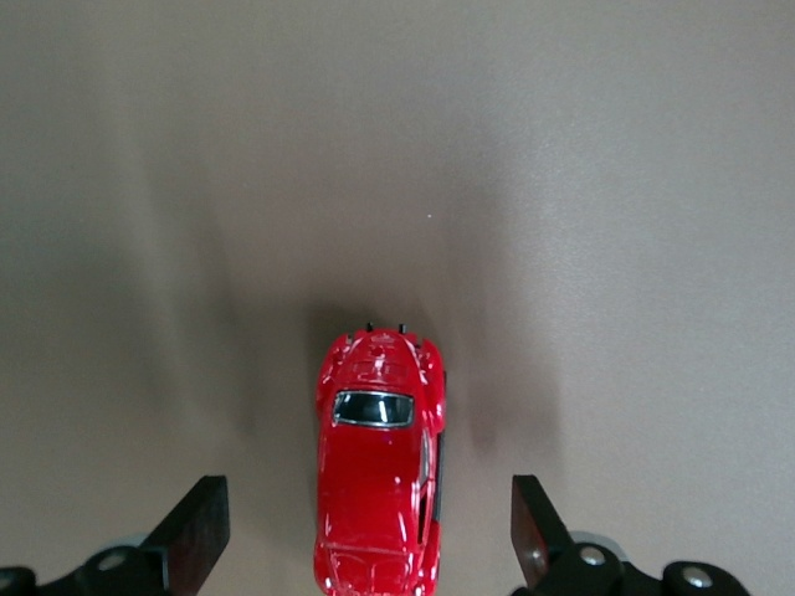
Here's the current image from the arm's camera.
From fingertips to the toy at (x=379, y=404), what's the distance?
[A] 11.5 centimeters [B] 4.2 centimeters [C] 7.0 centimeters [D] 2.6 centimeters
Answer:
B
